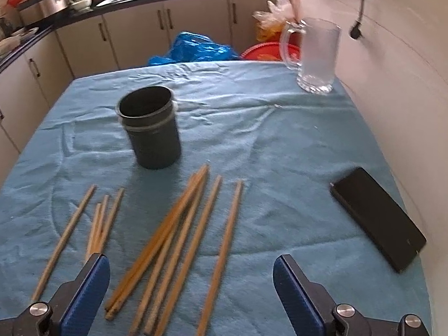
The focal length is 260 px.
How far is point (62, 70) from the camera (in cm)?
144.4
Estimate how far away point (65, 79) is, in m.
1.49
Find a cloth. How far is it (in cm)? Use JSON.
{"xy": [246, 118], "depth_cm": 44.2}
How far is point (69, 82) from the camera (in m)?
1.55
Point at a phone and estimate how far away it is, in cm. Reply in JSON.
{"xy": [397, 238], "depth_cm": 25.6}
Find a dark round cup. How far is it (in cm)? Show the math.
Position in the image: (150, 105)
Edge pixels: (128, 136), (175, 119)
Apparent size = sqrt((175 - 128)**2 + (136 - 119)**2) = 50 px
True size ~ 6.8 cm
Depth = focal length * true size / apparent size = 260 * 6.8 / 50 = 35.4 cm
